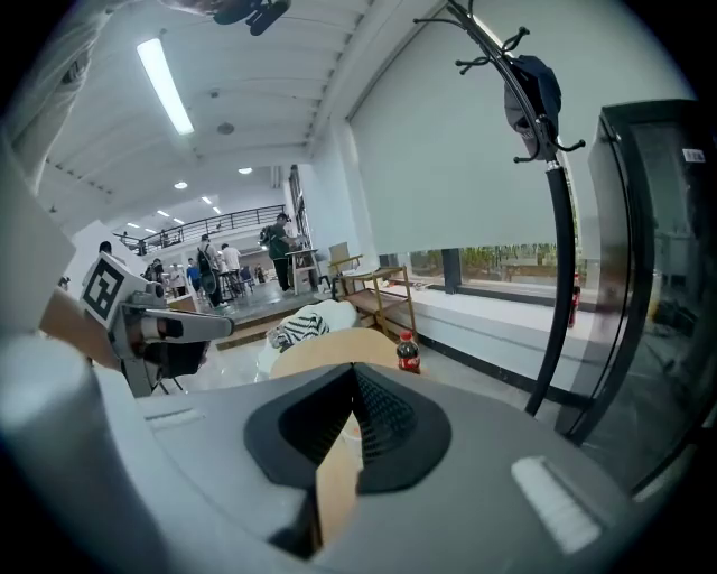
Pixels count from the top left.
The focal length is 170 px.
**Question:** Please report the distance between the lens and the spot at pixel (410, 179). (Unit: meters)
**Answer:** ~1.192 meters.

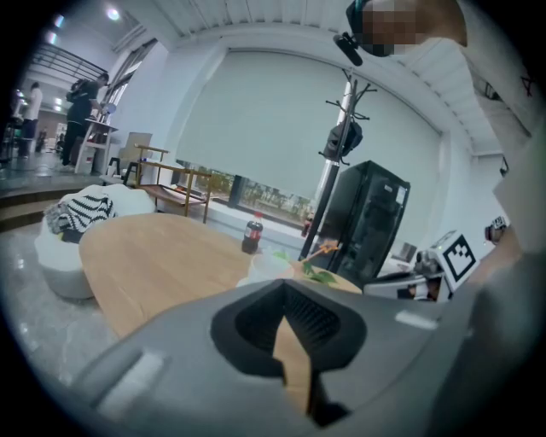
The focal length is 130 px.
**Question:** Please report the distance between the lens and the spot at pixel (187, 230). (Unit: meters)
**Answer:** ~0.432 meters.

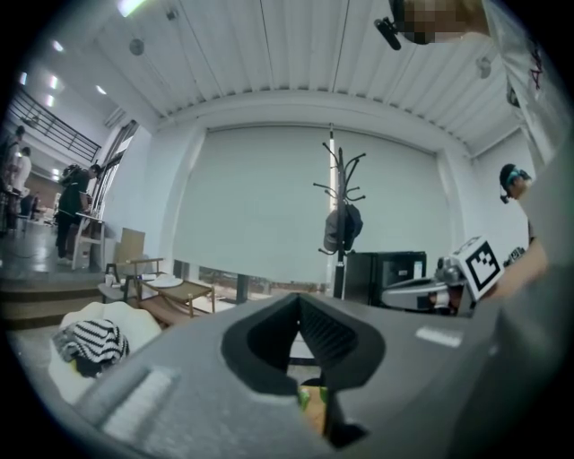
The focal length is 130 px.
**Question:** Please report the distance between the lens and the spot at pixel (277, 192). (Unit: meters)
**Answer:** ~1.307 meters.

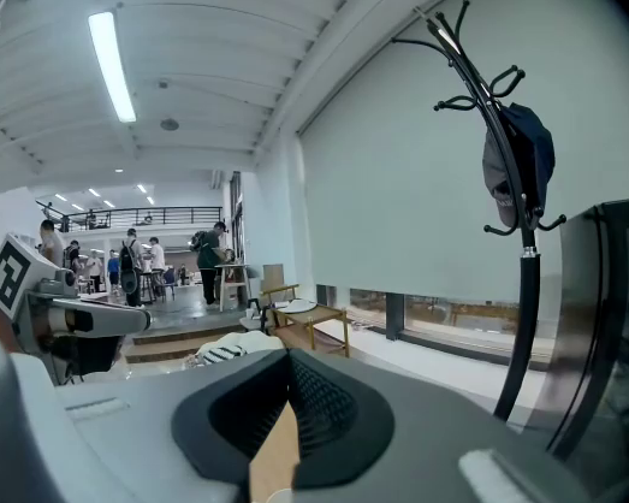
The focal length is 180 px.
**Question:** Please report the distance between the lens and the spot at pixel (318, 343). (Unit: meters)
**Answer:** ~1.127 meters.

